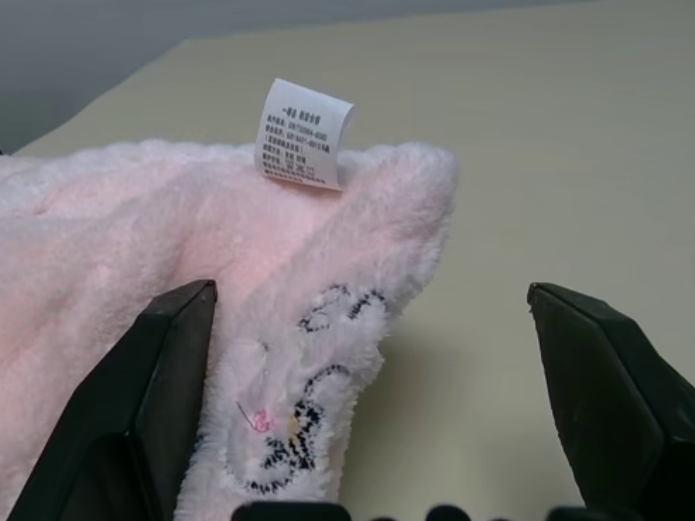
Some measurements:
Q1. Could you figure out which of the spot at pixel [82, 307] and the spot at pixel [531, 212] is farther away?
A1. The spot at pixel [531, 212].

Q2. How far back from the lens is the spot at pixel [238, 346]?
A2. Approximately 11.6 centimetres.

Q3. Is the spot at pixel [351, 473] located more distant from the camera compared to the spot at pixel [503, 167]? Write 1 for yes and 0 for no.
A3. 0

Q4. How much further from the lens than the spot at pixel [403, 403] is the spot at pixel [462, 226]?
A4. Approximately 10.3 centimetres.

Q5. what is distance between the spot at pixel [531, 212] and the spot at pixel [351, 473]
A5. Approximately 19.0 centimetres.

